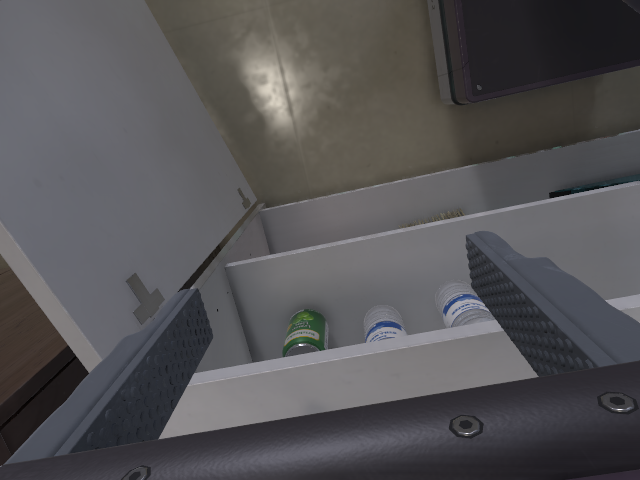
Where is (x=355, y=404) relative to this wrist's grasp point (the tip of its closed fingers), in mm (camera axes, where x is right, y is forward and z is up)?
(24, 183, -116)

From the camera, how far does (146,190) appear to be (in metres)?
0.57

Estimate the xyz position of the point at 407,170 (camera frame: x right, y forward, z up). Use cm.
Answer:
(21.8, 110.4, 17.3)

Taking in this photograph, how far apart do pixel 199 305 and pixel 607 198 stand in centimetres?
68.1

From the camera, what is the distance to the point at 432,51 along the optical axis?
102.4cm

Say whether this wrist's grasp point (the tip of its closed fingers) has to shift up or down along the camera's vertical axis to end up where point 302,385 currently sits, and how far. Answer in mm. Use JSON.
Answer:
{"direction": "down", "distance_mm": 99}

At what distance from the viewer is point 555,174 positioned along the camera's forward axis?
997 mm

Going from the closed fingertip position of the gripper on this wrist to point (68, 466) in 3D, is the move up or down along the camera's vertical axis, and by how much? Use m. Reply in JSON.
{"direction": "down", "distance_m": 0.018}

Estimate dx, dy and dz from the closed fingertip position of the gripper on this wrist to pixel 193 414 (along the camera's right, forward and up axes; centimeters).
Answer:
(-11.3, 19.2, -12.8)

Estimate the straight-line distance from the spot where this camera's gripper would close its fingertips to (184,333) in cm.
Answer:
6.1

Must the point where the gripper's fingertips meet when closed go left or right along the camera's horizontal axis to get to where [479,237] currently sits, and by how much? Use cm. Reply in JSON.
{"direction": "right", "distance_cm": 5.5}

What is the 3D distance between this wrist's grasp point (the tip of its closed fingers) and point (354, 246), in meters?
0.51

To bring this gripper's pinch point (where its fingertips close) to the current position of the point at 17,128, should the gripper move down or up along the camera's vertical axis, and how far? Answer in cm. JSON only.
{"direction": "up", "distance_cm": 12.0}

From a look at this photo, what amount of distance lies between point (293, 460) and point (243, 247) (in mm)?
801

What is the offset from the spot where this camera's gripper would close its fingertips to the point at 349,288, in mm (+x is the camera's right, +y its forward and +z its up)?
(42, 531, -58)

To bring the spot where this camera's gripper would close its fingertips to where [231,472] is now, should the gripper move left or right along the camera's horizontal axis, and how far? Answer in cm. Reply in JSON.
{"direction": "left", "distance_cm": 1.9}

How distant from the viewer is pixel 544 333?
0.11 meters

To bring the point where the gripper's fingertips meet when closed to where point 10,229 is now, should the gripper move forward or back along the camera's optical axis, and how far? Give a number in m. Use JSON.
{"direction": "forward", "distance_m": 0.156}

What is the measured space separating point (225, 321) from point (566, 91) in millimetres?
935

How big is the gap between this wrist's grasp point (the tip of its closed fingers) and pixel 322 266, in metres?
0.52
